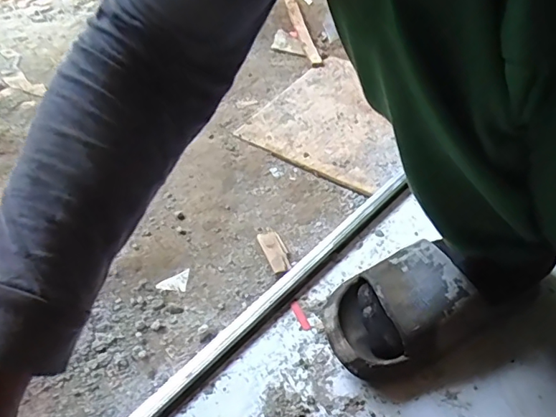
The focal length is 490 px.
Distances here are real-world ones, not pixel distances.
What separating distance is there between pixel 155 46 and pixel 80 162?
79 mm

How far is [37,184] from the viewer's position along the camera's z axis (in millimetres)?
276

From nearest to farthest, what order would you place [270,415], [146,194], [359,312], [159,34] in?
[159,34], [146,194], [270,415], [359,312]

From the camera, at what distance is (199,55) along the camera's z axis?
29.7cm

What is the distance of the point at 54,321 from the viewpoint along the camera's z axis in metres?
0.274

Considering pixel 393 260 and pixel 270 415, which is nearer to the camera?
pixel 270 415

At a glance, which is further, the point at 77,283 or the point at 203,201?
the point at 203,201

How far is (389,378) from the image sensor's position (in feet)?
1.541

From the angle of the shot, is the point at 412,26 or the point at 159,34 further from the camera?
the point at 159,34

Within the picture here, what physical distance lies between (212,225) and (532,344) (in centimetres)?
44.6

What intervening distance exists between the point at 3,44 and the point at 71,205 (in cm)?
91.7

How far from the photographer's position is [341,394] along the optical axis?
0.465 meters

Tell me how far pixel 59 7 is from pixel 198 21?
121.1 cm

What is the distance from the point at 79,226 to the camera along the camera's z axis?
0.286m

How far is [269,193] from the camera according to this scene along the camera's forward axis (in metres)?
0.772

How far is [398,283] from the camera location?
50.0 centimetres

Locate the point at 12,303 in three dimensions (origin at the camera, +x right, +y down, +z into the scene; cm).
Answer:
(-14.2, 5.1, 25.8)

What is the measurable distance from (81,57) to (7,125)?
0.590 meters

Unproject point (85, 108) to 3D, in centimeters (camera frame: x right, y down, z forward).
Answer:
(-11.0, -5.6, 28.6)

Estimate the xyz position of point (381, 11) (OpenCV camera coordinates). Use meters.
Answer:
(0.050, -0.094, 0.247)

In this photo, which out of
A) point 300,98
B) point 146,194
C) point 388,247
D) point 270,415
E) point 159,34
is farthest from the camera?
point 300,98

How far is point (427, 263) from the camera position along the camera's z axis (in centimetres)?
51.2

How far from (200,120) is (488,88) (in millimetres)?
182
